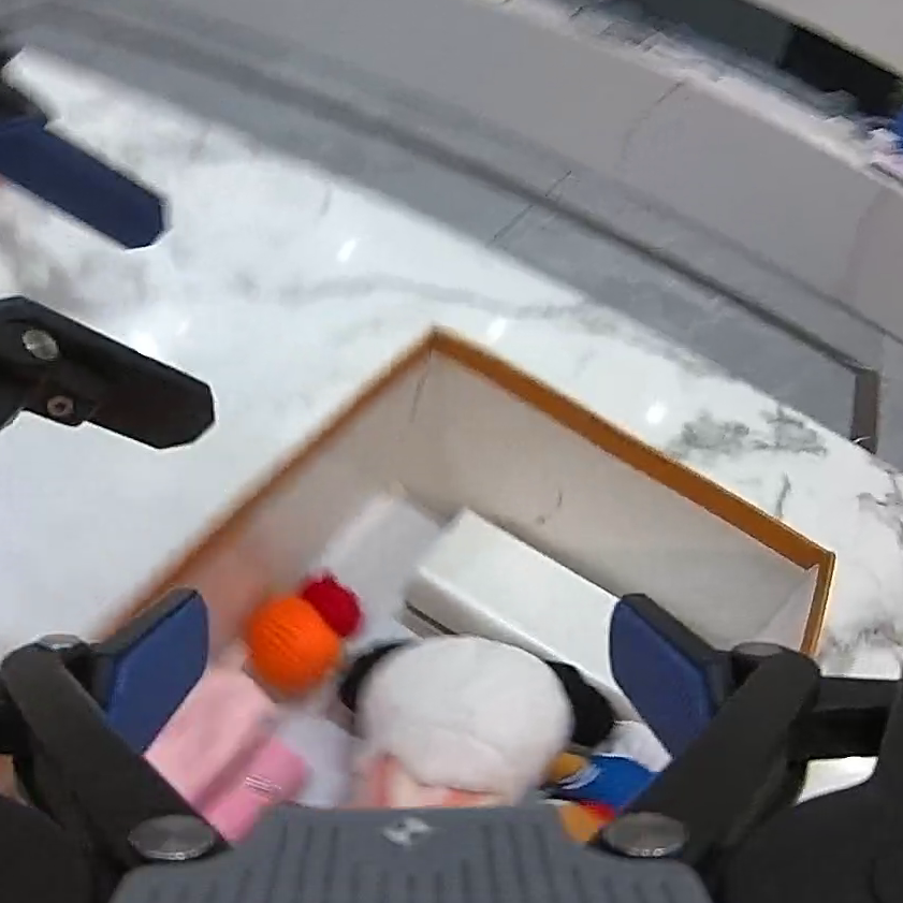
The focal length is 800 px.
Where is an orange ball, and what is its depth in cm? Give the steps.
Location: (291, 641)
Endpoints: (257, 610), (319, 682)
Span in pixels = √((319 − 257)² + (682 − 610)²) = 95 px
Real span ≈ 4.1 cm
Distance = focal length × real span ÷ span in pixels = 800 × 4.1 ÷ 95 = 34.5 cm
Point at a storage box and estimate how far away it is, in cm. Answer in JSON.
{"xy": [452, 428], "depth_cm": 37.3}
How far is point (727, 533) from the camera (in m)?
0.315
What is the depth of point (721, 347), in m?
1.355
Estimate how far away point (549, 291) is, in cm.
58.8
